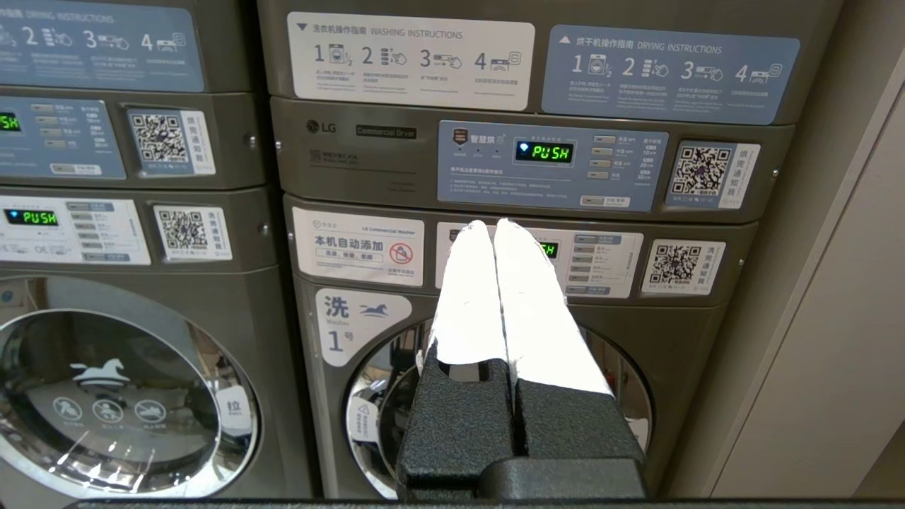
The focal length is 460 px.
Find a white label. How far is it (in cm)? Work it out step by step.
Position in the image: (369, 59)
Edges: (291, 54), (530, 67)
Size in pixels = sqrt((530 - 291)^2 + (67 - 54)^2) = 239 px
Real size ≈ 28.1 cm
Distance = focal length * real size / size in pixels = 460 * 28.1 / 239 = 54.1 cm
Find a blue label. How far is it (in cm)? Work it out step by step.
Position in the image: (626, 73)
Edges: (546, 68), (787, 82)
Size in pixels = sqrt((787 - 546)^2 + (82 - 68)^2) = 241 px
Real size ≈ 28.4 cm
Distance = focal length * real size / size in pixels = 460 * 28.4 / 241 = 54.2 cm
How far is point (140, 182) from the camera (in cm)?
63.3
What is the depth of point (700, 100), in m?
0.539
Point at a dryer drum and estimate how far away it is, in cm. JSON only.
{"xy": [384, 382], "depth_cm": 76.8}
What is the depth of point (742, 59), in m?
0.520
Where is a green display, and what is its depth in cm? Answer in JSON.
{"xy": [32, 218], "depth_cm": 65.1}
